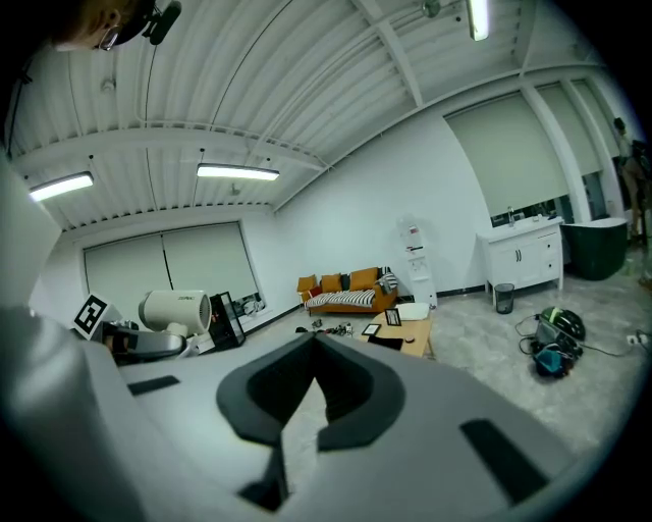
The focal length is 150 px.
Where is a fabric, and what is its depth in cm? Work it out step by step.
Location: (363, 279)
Endpoints: (350, 281), (376, 277)
Size in pixels = √((376 - 350)² + (281 - 277)²) = 26 px
Physical size ≈ 43.6 cm
Distance from the camera = focal length · physical size / size in pixels = 150 · 43.6 / 26 = 251.5 cm
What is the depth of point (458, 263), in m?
1.674
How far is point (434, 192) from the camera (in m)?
1.704
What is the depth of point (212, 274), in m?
2.748
